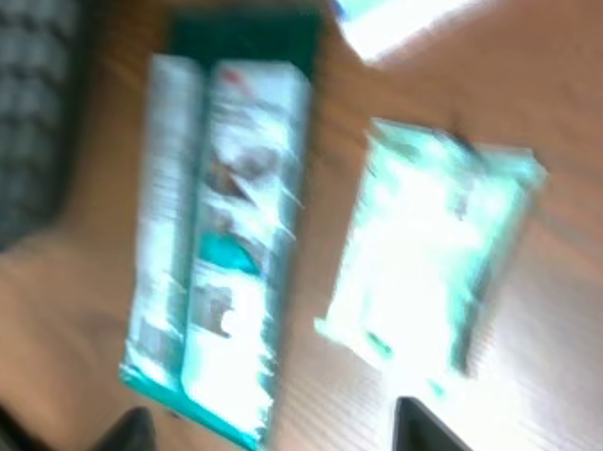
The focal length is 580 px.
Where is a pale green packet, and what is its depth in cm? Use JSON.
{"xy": [443, 191], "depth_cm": 31.2}
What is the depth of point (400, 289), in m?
0.33
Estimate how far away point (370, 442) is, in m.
0.36
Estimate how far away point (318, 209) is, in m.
0.36
